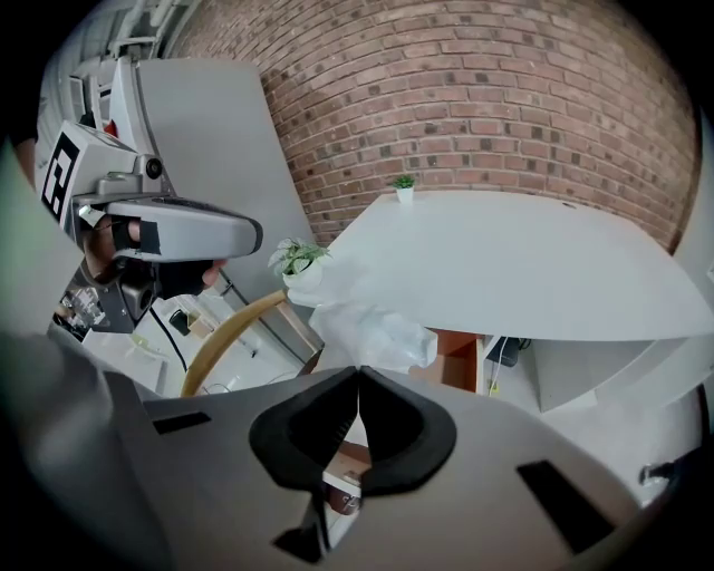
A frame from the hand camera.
Depth of the small plant located at x=296, y=258 minus depth of the point at x=473, y=315, in cm?
Answer: approx. 4.3 centimeters
Depth of the point at x=415, y=231 minus depth of the point at x=420, y=296, in cm?
Answer: approx. 13.7 centimeters
Depth of the point at x=416, y=234 minus depth of the point at x=414, y=357, in cm?
Answer: approx. 22.1 centimeters
Depth of the point at x=240, y=307 minus depth of the point at x=391, y=338, in cm?
Answer: approx. 41.1 centimeters
Find the real distance, not the image one, between the point at x=416, y=234 and the small plant located at x=296, y=258. Measure in cm.
Answer: approx. 24.4 centimeters
